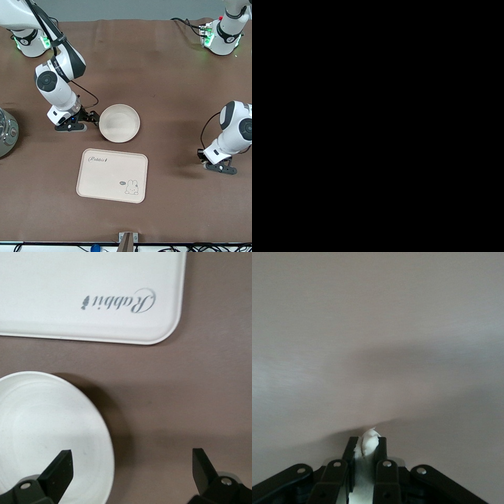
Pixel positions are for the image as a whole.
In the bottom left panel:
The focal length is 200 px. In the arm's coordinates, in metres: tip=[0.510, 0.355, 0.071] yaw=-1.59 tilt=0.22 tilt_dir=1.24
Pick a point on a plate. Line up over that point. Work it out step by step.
Plate: pixel (30, 420)
Where the gripper would land: (149, 427)
Gap right in the image ≈ -0.153 m
Gap up in the image ≈ 0.004 m
Image right, in the arm's axes = (cos(yaw), sin(yaw)) = (cos(-1.59), sin(-1.59)) = (-0.019, -1.000)
Image up, in the arm's axes = (-sin(yaw), cos(yaw)) = (1.000, -0.019)
Move = gap right · image right + gap up · image up = -0.153 · (-0.019, -1.000) + 0.004 · (1.000, -0.019) = (0.007, 0.153) m
Goal = tip + move = (0.510, 0.355) + (0.007, 0.153) = (0.517, 0.508) m
Length of the move = √(0.007² + 0.153²) = 0.153 m
Lined up already (within 0.02 m)? 0.153 ≥ 0.02, so no
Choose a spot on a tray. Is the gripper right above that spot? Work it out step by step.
Tray: pixel (55, 294)
Where the gripper would land: (149, 427)
Gap right in the image ≈ -0.111 m
Gap up in the image ≈ 0.158 m
Image right, in the arm's axes = (cos(yaw), sin(yaw)) = (cos(-1.59), sin(-1.59)) = (-0.019, -1.000)
Image up, in the arm's axes = (-sin(yaw), cos(yaw)) = (1.000, -0.019)
Move = gap right · image right + gap up · image up = -0.111 · (-0.019, -1.000) + 0.158 · (1.000, -0.019) = (0.160, 0.108) m
Goal = tip + move = (0.510, 0.355) + (0.160, 0.108) = (0.670, 0.463) m
Length of the move = √(0.160² + 0.108²) = 0.193 m
Lined up (within 0.02 m)? 0.193 ≥ 0.02, so no
